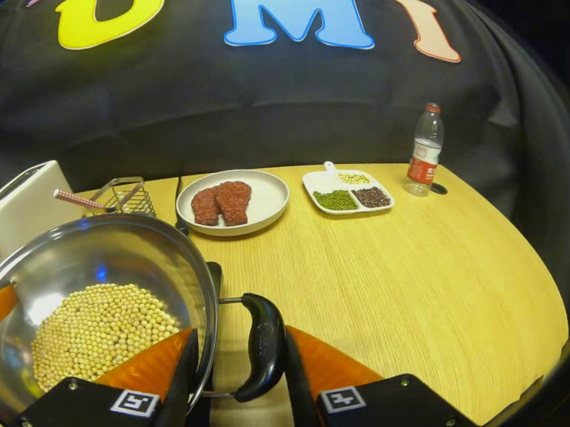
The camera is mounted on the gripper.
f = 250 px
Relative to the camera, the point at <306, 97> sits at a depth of 503 millimeters.
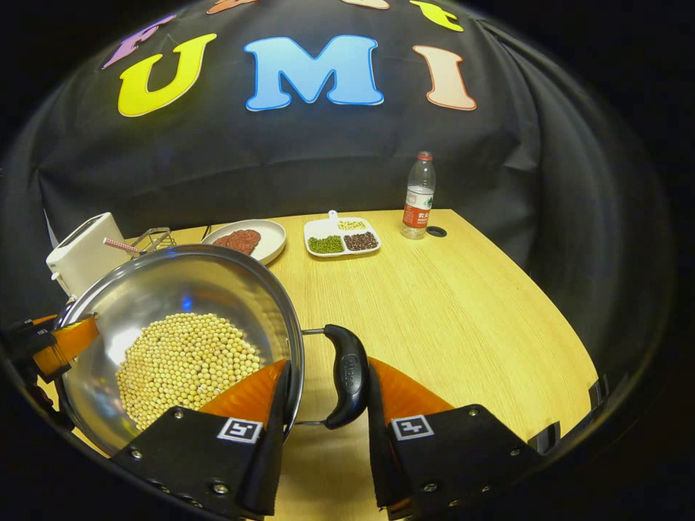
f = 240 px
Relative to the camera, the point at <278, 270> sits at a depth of 428 millimeters.
